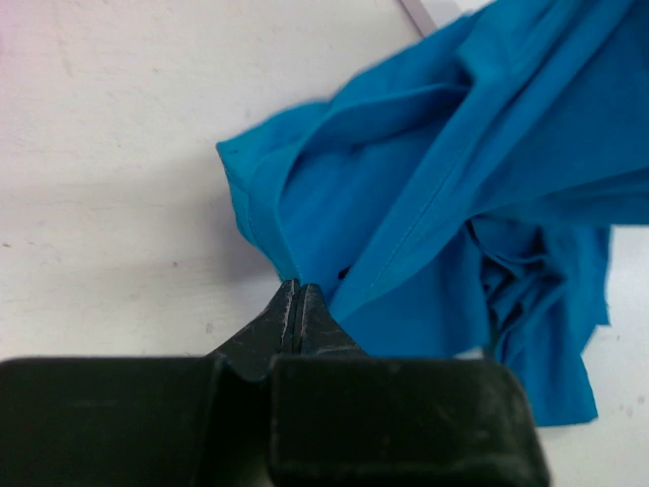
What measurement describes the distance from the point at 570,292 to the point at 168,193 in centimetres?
27.1

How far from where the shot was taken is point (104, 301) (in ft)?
0.776

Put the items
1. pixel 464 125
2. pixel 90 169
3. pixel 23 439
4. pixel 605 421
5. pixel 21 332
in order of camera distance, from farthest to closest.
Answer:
pixel 605 421, pixel 90 169, pixel 21 332, pixel 464 125, pixel 23 439

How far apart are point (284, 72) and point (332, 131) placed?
0.140m

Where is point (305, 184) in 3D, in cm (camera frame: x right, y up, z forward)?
(-0.5, 3.0, 18.7)

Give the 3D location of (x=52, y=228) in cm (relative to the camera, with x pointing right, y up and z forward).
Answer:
(-16.1, 1.1, 23.9)

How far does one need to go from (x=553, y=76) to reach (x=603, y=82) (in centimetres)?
2.0

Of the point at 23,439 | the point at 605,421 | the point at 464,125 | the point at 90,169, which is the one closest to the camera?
the point at 23,439

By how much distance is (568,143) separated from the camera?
0.175 m

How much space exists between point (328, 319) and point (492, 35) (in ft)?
0.492

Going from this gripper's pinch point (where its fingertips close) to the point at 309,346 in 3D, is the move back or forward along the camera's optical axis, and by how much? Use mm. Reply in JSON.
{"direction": "back", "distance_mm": 62}

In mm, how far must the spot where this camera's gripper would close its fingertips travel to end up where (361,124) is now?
93

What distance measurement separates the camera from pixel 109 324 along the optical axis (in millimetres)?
234

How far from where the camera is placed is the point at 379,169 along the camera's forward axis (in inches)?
7.96

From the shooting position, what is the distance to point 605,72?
0.541 feet

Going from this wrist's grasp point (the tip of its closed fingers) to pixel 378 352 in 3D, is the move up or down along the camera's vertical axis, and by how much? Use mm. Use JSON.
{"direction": "down", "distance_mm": 48}

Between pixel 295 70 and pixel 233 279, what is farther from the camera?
pixel 295 70

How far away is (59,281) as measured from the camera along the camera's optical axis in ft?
0.765

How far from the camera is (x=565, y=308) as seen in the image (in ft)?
0.851

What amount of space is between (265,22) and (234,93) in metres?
0.070

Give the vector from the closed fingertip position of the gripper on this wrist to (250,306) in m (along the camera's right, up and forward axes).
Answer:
(-0.037, -0.021, 0.106)

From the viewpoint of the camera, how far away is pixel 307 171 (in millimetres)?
190

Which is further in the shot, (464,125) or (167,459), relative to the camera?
(464,125)

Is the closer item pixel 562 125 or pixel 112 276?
pixel 562 125

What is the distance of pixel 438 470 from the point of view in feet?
0.097

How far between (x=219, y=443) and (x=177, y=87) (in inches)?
11.21

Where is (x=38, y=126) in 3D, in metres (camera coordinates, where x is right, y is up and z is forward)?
(-0.178, 0.077, 0.252)
